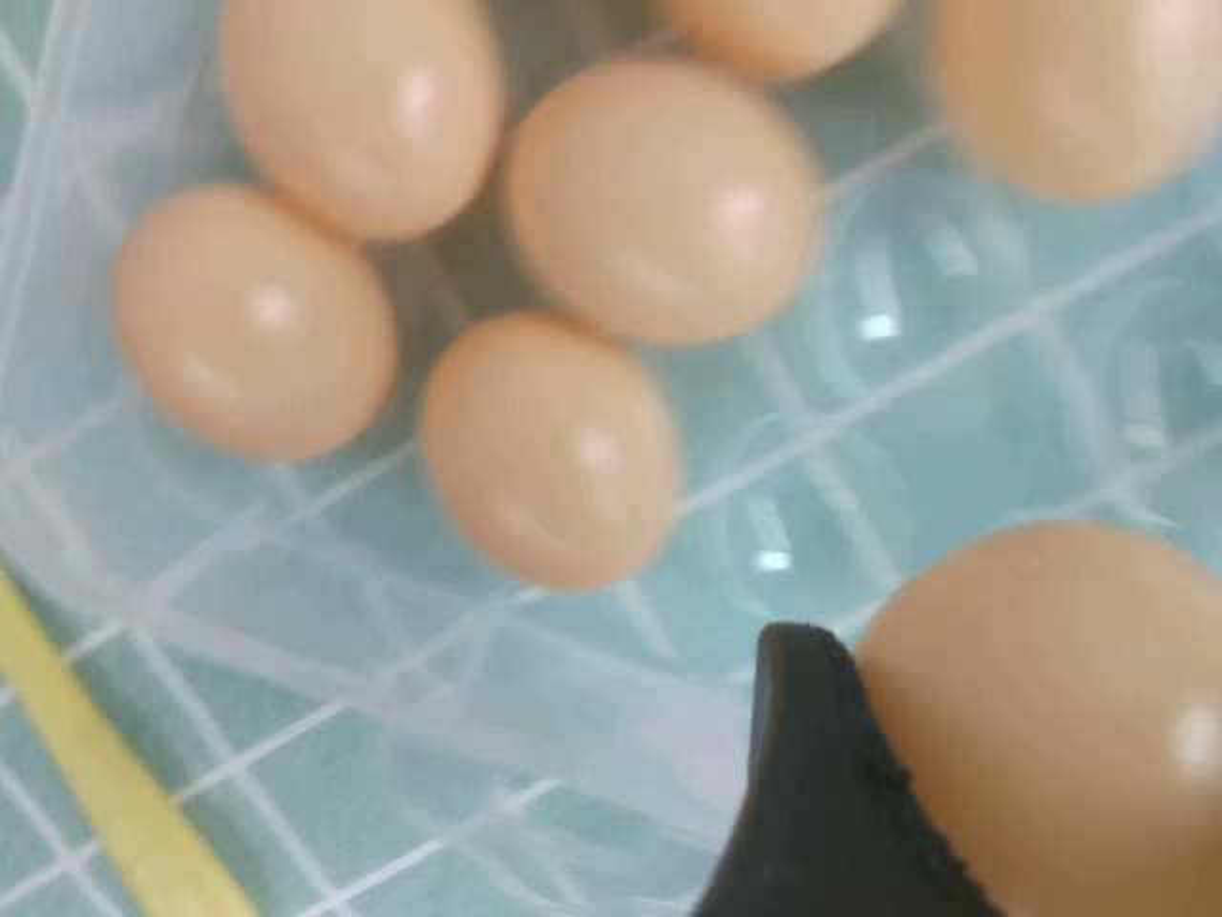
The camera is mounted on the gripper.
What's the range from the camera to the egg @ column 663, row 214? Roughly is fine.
Close to 18 cm.
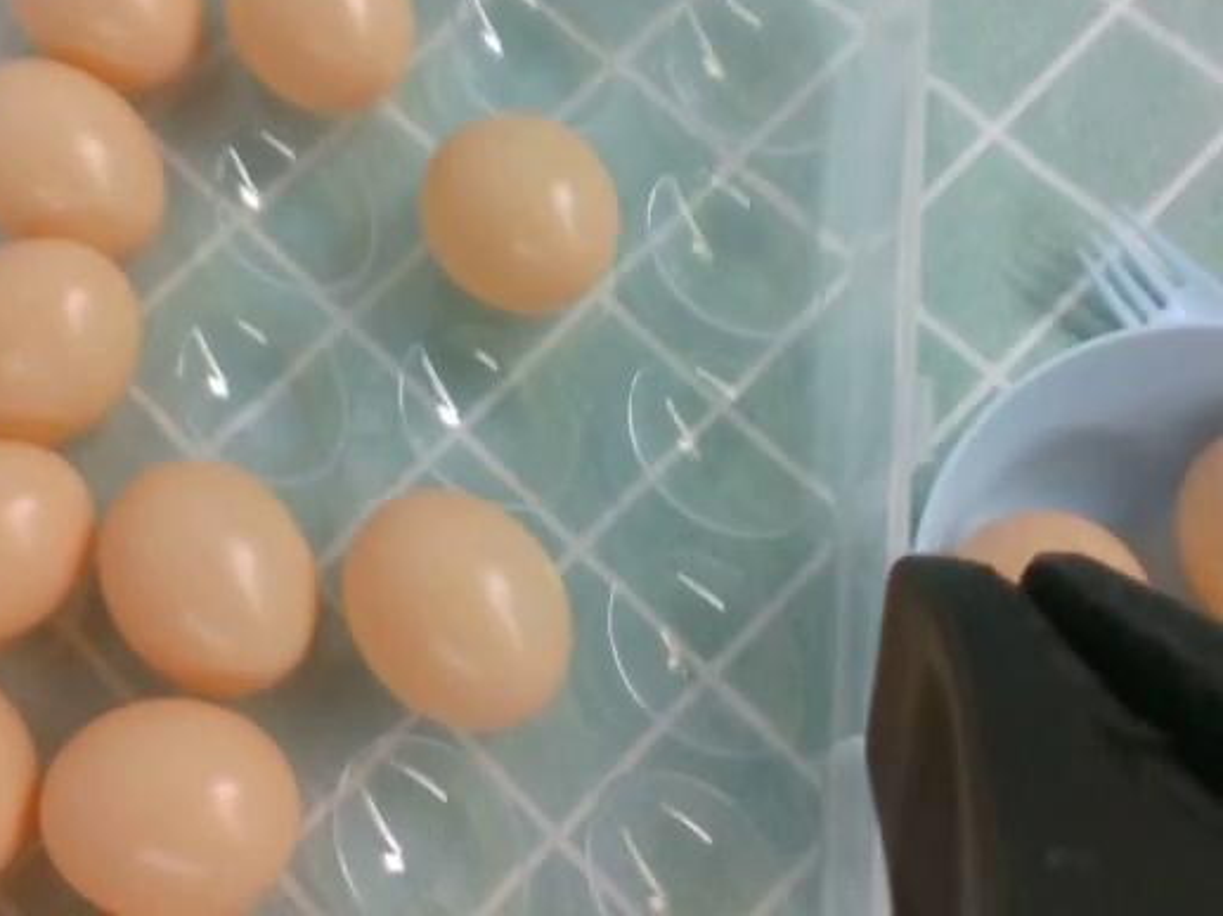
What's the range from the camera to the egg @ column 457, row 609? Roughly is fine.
Close to 29 cm.
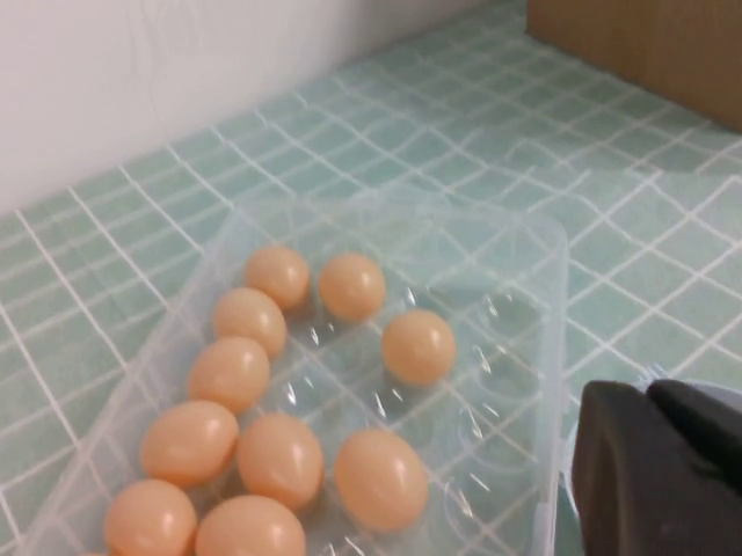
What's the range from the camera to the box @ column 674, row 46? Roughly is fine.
Close to 64 cm.
